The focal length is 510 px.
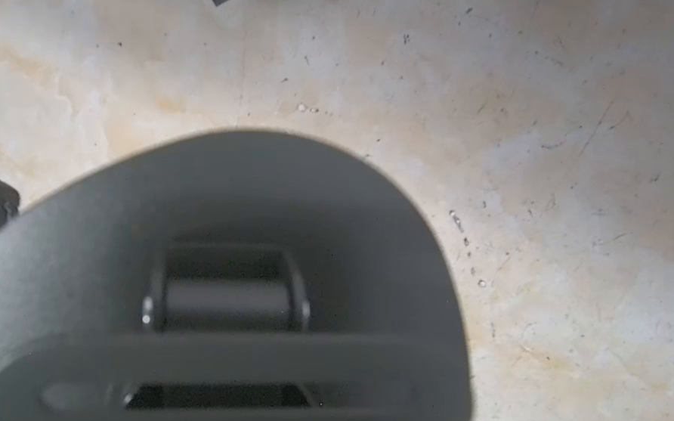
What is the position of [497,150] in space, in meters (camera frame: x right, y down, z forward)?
(0.065, -0.021, 0.248)

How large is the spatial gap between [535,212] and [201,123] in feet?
0.526

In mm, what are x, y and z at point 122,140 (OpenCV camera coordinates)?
(-119, -36, 271)

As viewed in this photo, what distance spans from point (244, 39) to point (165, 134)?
60 mm

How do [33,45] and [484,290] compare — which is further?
[33,45]

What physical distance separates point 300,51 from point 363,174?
0.654 ft

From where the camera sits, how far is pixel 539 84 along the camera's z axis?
0.808 ft

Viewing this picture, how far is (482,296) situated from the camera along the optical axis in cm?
24.7

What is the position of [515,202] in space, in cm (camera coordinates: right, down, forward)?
(7.3, -0.1, 24.6)

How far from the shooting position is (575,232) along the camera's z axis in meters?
0.243

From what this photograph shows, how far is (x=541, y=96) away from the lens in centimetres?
24.6

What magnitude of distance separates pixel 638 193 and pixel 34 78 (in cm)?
30.3

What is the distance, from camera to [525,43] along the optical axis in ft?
0.811

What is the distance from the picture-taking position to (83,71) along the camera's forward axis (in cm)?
27.4

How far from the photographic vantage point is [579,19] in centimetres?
24.5

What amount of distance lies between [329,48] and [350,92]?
0.022 metres

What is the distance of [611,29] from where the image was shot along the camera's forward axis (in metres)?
0.244

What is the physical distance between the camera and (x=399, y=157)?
0.828 feet

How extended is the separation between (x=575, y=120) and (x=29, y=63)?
10.96 inches
